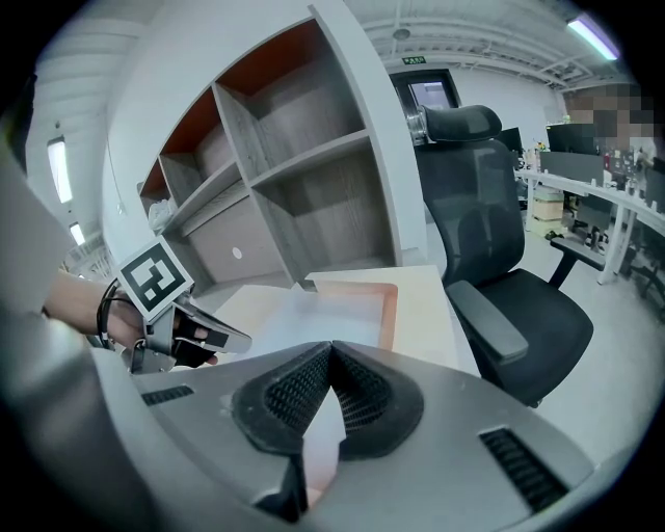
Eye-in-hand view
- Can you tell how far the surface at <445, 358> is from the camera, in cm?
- 10.2cm
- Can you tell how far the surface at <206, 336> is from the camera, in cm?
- 14.9cm
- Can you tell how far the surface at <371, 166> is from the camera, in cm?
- 32.7cm
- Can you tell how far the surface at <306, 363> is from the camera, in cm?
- 7.8cm
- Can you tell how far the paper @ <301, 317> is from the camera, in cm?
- 30.1cm
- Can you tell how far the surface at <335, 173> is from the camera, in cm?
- 35.5cm
